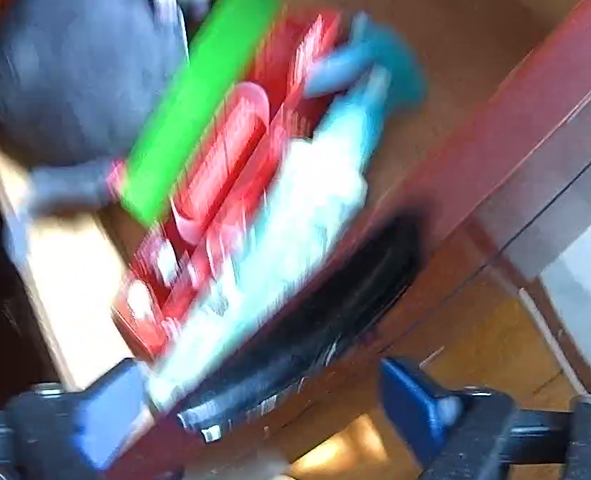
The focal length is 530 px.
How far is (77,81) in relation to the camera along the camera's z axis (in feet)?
0.775

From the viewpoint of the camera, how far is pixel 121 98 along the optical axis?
0.830 feet

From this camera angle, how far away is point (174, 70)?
259mm

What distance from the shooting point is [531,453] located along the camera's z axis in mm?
85

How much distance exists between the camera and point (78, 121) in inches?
9.83

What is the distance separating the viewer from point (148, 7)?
233 mm

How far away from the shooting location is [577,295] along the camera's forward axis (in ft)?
1.349

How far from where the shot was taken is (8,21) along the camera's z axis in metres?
0.203

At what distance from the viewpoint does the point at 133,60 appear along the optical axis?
244 millimetres
